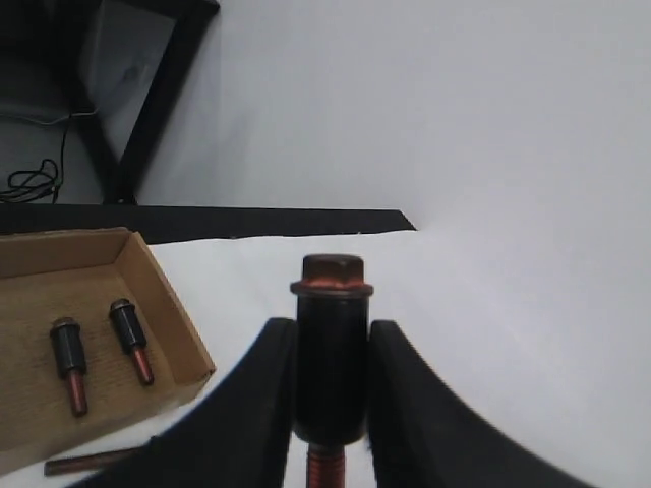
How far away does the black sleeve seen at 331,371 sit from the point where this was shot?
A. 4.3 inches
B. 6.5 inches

A.

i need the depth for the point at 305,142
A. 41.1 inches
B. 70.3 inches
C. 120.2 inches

A.

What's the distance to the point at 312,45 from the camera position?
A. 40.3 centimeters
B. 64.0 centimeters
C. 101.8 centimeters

C.

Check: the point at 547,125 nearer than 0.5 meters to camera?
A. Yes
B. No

B.

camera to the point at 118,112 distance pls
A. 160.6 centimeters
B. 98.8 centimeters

A.

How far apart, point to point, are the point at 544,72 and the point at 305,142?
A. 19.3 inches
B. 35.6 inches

A.

